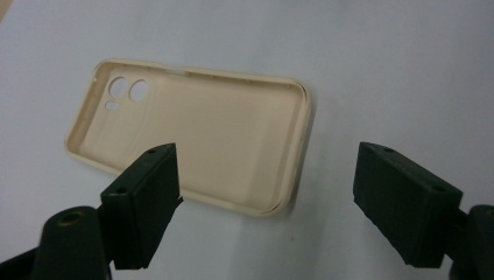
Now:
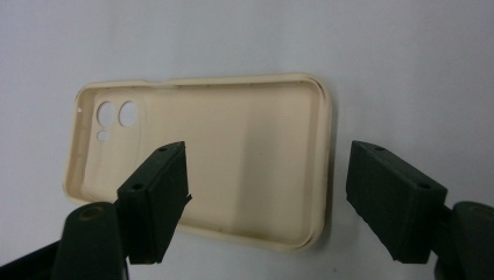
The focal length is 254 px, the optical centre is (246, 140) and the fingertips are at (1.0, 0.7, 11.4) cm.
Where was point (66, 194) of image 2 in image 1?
[67, 149]
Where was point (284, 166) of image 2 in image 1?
[265, 149]
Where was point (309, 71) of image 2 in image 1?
[298, 78]
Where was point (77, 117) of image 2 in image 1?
[92, 85]
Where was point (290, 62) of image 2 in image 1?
[284, 70]
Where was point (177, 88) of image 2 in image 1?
[187, 75]
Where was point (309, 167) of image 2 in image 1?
[285, 154]
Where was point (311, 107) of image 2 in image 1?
[294, 108]
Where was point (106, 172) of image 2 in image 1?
[106, 138]
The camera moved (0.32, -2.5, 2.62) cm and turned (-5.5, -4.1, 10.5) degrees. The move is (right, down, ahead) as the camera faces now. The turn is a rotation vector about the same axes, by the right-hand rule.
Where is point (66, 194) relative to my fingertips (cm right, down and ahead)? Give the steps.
Same point in image 1: (67, 149)
Lens distortion: small
With the camera's turn undone = (67, 149) rotated by (5.5, 4.1, -10.5) degrees = (96, 154)
Disparity in y = 154 - 194 = -40 px
Pixels from centre = 154 - 140 = 14 px
Depth = (focal length * move down - pixels from centre * move ahead) / disparity = (254 * (-2.5) - 14 * 2.62) / (-40) = (-635 - 36.68) / (-40) = -671.68 / (-40) = 16.8 cm
Right of the camera = (x - centre x) * depth / focal length = (66 - 246) * 16.8 / 254 = -11.9 cm
Down from the camera = (y - centre y) * depth / focal length = (194 - 140) * 16.8 / 254 = 3.6 cm
From the fingertips = (right, down, depth) - fingertips = (-11.9, 3.6, 16.8) - (1.0, 0.7, 11.4) = (-12.9, 2.9, 5.4) cm
Is that point where the fingertips would close? no
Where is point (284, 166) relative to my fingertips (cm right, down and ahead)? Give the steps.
Same point in image 1: (265, 149)
Lens distortion: small
With the camera's turn undone = (265, 149) rotated by (5.5, 4.1, -10.5) degrees = (282, 119)
Disparity in y = 119 - 166 = -47 px
Pixels from centre = 119 - 140 = -21 px
Depth = (focal length * move down - pixels from centre * move ahead) / disparity = (254 * (-2.5) - (-21) * 2.62) / (-47) = (-635 - (-55.02)) / (-47) = -579.98 / (-47) = 12.3 cm
Right of the camera = (x - centre x) * depth / focal length = (284 - 246) * 12.3 / 254 = 1.8 cm
Down from the camera = (y - centre y) * depth / focal length = (166 - 140) * 12.3 / 254 = 1.3 cm
From the fingertips = (right, down, depth) - fingertips = (1.8, 1.3, 12.3) - (1.0, 0.7, 11.4) = (0.8, 0.6, 0.9) cm
Is that point where the fingertips would close? maybe
